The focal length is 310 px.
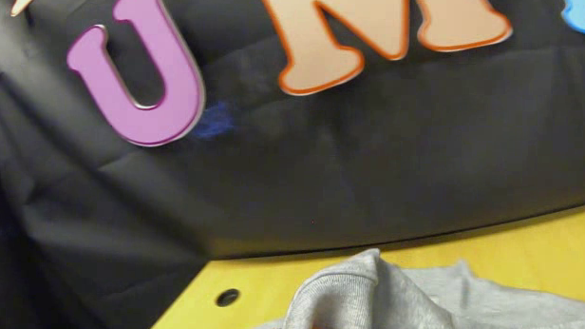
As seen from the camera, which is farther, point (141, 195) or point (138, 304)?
point (138, 304)

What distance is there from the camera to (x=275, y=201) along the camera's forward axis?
1.681 feet

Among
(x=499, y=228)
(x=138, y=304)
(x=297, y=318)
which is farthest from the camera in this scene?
(x=138, y=304)

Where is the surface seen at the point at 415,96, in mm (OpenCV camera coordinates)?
(173, -114, 401)

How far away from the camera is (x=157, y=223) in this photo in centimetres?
55.5

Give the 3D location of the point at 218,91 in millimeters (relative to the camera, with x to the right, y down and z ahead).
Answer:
(-116, -133, 466)

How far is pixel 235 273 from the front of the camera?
570 mm

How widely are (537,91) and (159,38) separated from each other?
1.936 ft

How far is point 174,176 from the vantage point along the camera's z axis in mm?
521

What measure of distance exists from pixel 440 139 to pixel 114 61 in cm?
55.8

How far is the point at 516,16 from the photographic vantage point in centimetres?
31.5

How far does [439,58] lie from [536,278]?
1.215ft

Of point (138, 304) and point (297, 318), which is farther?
point (138, 304)

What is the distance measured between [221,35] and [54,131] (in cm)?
40.9

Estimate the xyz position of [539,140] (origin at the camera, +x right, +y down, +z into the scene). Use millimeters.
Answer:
(377, -58, 355)

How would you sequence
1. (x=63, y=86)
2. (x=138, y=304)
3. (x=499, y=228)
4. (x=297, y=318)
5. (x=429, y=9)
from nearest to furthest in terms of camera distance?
(x=297, y=318)
(x=429, y=9)
(x=499, y=228)
(x=63, y=86)
(x=138, y=304)

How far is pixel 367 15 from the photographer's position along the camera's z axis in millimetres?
379

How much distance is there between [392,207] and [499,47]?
33.6 centimetres

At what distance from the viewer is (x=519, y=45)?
328 mm

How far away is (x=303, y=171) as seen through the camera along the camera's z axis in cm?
48.2

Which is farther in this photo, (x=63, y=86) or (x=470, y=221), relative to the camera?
(x=63, y=86)

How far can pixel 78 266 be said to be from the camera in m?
0.549

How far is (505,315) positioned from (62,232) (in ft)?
2.573
